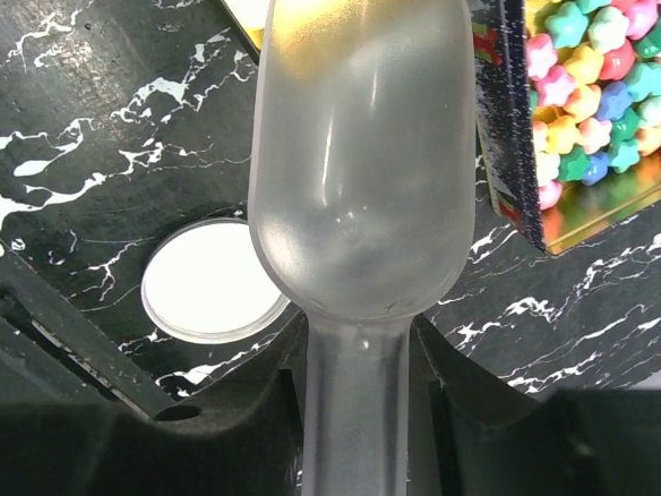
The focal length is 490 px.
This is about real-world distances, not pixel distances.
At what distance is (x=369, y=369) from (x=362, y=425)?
0.55 inches

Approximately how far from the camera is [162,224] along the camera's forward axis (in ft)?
0.87

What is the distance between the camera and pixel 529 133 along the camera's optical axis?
234 mm

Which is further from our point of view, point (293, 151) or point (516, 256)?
point (516, 256)

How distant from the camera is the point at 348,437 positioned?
11.9 cm

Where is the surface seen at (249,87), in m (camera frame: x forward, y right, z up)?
(0.239, -0.038, 0.077)

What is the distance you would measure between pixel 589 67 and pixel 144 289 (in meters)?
0.28

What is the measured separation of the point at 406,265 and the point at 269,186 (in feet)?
0.12

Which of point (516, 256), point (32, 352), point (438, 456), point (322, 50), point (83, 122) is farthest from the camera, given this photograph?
point (516, 256)

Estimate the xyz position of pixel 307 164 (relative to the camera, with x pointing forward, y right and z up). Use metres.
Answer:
(0.115, -0.005, 0.019)

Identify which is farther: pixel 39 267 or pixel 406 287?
pixel 39 267

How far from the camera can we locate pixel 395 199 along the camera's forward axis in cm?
11.5

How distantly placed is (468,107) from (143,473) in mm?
109

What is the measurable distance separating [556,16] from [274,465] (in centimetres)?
26.7

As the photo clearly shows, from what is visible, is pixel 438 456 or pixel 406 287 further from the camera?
pixel 406 287

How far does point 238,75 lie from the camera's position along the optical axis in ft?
0.77

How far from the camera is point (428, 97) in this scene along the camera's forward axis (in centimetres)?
11.6

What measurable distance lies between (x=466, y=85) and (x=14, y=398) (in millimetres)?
316

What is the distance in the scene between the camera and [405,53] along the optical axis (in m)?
0.12

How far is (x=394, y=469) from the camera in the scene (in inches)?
4.84

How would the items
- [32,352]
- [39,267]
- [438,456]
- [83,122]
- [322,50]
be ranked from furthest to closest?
[32,352] → [39,267] → [83,122] → [322,50] → [438,456]

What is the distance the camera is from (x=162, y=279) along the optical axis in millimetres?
274

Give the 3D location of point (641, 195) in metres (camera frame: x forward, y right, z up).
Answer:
(0.305, 0.203, 0.035)
